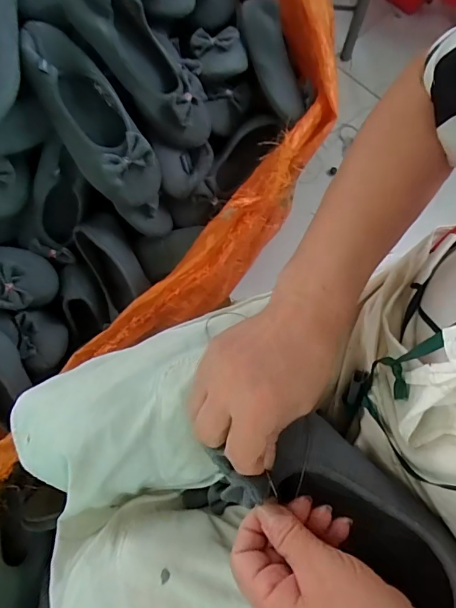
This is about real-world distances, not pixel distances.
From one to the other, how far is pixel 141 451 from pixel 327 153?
83.7 cm

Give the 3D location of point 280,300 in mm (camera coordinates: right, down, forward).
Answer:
(37, -2, 295)

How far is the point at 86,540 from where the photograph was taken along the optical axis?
42.8 cm

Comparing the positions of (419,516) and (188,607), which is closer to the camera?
(419,516)

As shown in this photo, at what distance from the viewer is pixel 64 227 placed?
0.641m

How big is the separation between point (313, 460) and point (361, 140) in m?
0.237

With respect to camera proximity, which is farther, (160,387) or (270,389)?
(160,387)

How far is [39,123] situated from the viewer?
1.887 feet

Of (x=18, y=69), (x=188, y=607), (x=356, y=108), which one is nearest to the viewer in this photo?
(x=188, y=607)

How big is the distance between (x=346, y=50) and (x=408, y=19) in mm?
216

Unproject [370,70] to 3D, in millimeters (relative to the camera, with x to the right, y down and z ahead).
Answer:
(363, -596, 1076)

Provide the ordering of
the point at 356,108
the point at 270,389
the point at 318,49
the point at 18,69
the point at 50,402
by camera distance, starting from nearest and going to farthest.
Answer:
the point at 270,389
the point at 50,402
the point at 18,69
the point at 318,49
the point at 356,108

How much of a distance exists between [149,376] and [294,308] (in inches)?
6.12

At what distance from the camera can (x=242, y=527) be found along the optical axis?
0.954 ft

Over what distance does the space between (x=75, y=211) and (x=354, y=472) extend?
528 mm

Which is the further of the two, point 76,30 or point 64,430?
point 76,30

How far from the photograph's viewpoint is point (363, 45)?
1.076 metres

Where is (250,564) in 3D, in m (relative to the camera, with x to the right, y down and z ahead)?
(0.014, 0.168, 0.272)

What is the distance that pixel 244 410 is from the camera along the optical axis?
0.267 m

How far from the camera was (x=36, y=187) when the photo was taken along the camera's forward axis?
0.613m

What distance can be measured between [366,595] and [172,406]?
0.628 ft

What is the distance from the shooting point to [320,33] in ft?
2.035

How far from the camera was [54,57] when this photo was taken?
1.768ft
